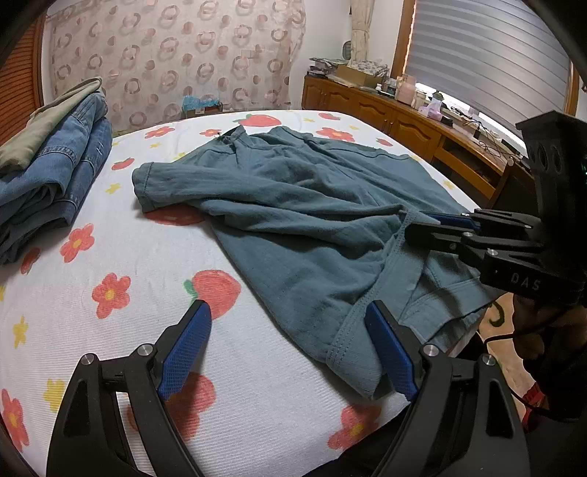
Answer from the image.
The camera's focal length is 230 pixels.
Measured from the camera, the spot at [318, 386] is 4.0 inches away.
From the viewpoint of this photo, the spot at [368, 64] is 56.2 inches away.
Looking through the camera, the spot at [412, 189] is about 9.5 inches away.
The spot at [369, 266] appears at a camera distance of 5.9 inches.
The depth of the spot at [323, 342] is 4.4 inches.
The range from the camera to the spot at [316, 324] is 4.7 inches.
